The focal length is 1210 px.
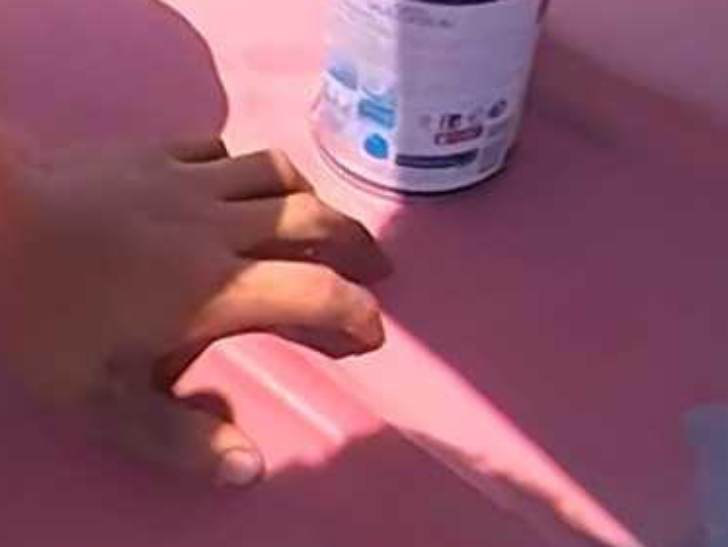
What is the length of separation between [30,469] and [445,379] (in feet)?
0.477

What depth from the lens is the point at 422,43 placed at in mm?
420

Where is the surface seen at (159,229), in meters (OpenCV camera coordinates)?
(-0.068, -0.014, 0.396)

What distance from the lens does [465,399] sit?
0.429m

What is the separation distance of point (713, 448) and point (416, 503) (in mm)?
100

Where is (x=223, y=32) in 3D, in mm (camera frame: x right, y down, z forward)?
(-63, -109, 538)

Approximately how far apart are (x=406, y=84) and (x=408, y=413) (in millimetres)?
115

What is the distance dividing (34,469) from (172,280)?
7.6cm

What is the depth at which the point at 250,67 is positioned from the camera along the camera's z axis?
0.522 m

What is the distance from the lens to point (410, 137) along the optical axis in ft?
1.504

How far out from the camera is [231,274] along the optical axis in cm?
40.1

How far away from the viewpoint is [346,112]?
462 millimetres

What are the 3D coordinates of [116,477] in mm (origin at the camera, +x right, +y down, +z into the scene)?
(-80, 66, 390)

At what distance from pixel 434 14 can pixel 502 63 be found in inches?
1.50

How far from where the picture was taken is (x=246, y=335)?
412 mm

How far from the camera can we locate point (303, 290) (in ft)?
1.319

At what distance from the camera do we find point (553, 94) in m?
0.519
